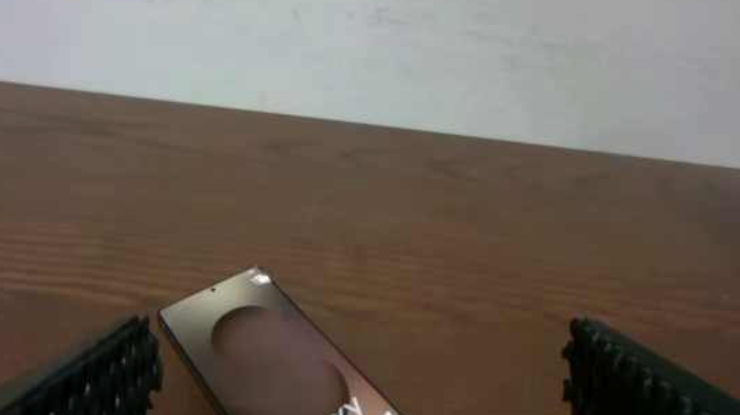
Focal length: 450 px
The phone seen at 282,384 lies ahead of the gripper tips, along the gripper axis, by 11.2 cm.
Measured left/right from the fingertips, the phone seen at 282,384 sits 5.2 cm left.
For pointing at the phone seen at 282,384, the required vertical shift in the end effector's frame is down.
